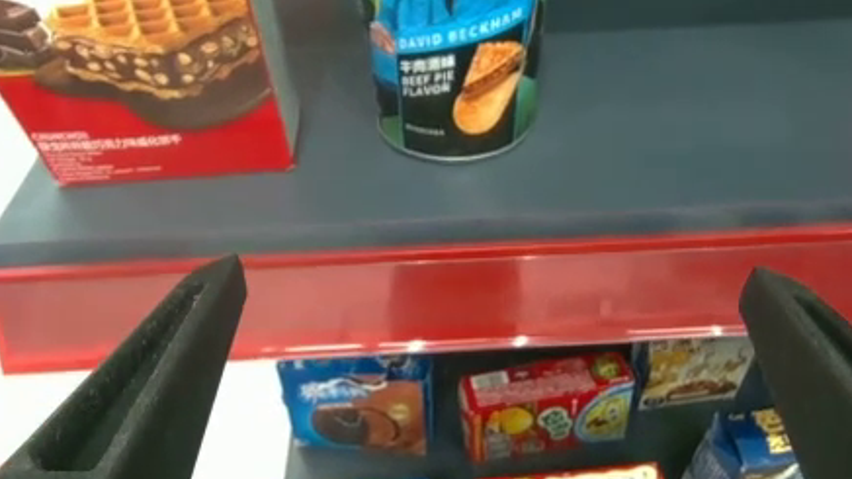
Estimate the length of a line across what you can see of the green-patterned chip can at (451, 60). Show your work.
True span ~ 5.8 cm
Edges: (374, 60), (538, 60)
Span in pixels = 538 - 374 = 164 px
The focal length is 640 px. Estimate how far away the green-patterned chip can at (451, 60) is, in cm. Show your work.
Depth = focal length * true span / span in pixels = 640 * 5.8 / 164 = 22.6 cm
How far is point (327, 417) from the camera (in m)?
0.567
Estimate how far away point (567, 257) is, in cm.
22.4
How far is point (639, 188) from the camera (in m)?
0.236
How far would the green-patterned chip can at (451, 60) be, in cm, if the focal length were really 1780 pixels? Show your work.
Depth = focal length * true span / span in pixels = 1780 * 5.8 / 164 = 63.0 cm
